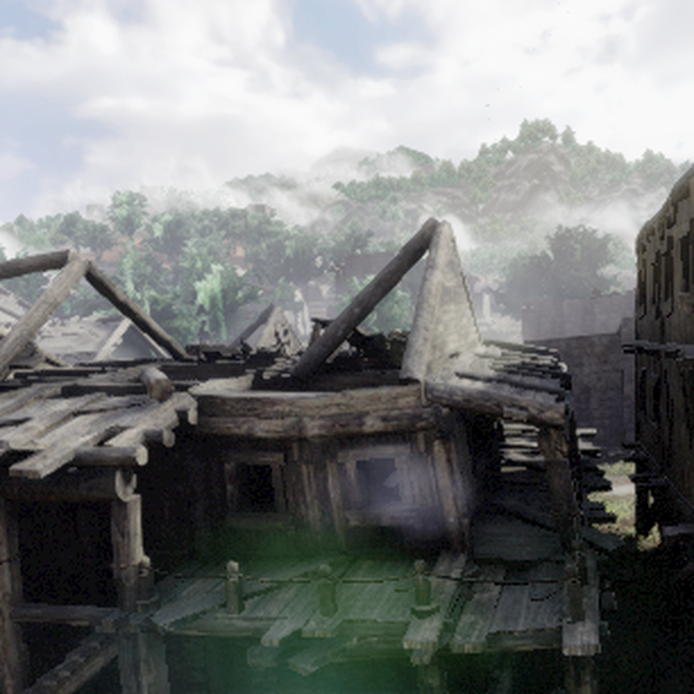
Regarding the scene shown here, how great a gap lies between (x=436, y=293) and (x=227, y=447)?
500 cm

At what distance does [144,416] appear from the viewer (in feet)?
42.5

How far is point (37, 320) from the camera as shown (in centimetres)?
1755

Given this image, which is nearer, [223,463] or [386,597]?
[386,597]

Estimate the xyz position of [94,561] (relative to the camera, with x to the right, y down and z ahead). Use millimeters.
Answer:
(-4808, 4210, 14582)

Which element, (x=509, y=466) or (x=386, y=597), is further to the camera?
(x=509, y=466)

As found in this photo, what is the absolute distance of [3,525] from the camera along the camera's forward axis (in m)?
12.6

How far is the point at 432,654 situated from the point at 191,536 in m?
5.96

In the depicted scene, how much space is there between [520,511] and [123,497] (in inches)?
296

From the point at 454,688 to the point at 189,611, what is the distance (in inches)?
196

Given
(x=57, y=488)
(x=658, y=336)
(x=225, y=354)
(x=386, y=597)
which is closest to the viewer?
(x=386, y=597)

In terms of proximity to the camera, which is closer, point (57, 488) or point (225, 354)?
point (57, 488)

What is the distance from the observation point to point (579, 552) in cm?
1072

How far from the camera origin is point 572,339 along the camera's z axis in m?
32.1

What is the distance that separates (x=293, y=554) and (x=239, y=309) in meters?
43.1

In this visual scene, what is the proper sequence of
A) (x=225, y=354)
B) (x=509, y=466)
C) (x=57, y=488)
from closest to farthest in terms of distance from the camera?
(x=57, y=488) < (x=509, y=466) < (x=225, y=354)

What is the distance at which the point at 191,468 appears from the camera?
13911 millimetres

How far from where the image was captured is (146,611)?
11.8 metres

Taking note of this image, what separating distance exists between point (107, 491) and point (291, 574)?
324cm

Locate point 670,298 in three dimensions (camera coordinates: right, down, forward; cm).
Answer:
(614, -91, 1315)

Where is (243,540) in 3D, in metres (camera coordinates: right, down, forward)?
(-1.88, 3.69, 13.79)

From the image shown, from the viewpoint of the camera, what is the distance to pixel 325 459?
13.2 m

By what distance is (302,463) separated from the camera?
527 inches
